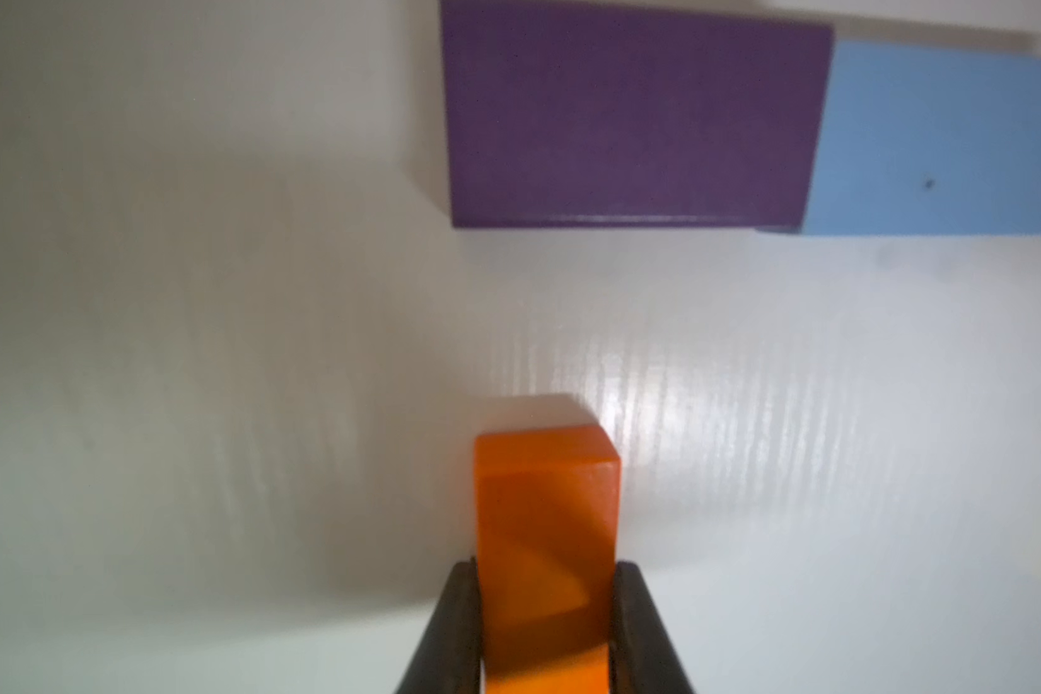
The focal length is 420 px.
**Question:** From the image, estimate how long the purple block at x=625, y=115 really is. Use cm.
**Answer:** about 5.8 cm

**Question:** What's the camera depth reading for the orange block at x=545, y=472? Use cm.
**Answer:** about 7.5 cm

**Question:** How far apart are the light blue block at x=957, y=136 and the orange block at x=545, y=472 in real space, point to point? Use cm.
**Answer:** about 9.0 cm

